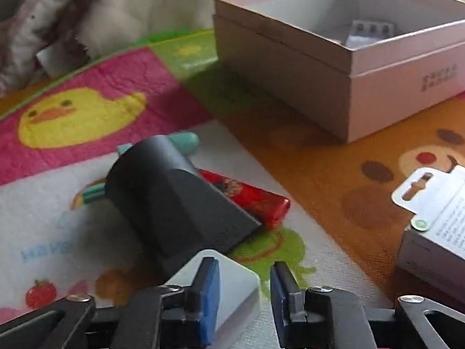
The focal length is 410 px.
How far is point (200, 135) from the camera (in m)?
0.302
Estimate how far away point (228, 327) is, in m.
0.157
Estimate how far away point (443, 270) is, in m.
0.167
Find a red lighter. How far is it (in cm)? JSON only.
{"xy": [247, 199], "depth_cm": 22.5}
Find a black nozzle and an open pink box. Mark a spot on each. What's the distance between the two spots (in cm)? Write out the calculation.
Black nozzle: pixel (181, 210), depth ~ 19.6 cm
Open pink box: pixel (358, 55), depth ~ 24.0 cm
Difference in the image plane ~ 13.4 cm
Depth difference = 24.0 - 19.6 = 4.4 cm
Distance = sqrt(difference in the image plane**2 + depth difference**2) = sqrt(13.4**2 + 4.4**2) = 14.1 cm
